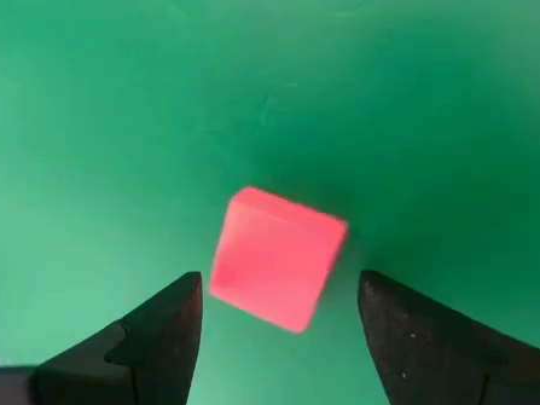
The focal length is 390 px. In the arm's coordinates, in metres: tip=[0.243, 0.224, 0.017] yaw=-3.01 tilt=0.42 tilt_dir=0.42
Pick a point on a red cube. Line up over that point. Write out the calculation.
Red cube: at (276, 256)
Going straight down, the gripper lands at: (279, 285)
Gap right in the picture ≈ -0.001 m
Gap up in the picture ≈ 0.011 m
Picture right, in the arm's axes = (cos(yaw), sin(yaw)) = (cos(-3.01), sin(-3.01)) = (-0.991, -0.131)
Picture up, in the arm's axes = (-sin(yaw), cos(yaw)) = (0.131, -0.991)
Move = gap right * picture right + gap up * picture up = -0.001 * (-0.991, -0.131) + 0.011 * (0.131, -0.991) = (0.002, -0.011) m
New position = tip + move = (0.243, 0.224) + (0.002, -0.011) = (0.245, 0.213) m
Distance to move = sqrt(0.002^2 + (-0.011)^2) = 0.011 m
Lined up already (within 0.02 m)? 0.011 < 0.02, so yes
